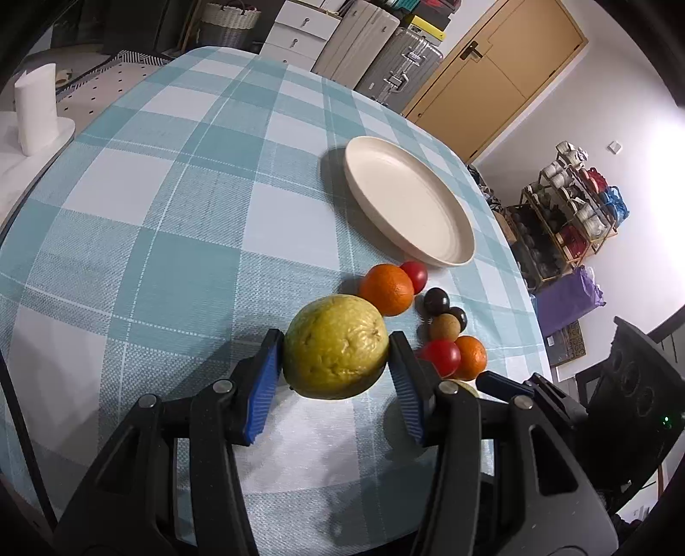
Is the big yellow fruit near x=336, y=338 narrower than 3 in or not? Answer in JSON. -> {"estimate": true}
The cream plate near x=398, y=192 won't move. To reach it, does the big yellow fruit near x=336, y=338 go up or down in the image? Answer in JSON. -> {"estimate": "up"}
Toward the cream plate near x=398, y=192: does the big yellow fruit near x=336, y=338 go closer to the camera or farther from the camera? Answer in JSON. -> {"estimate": "farther"}
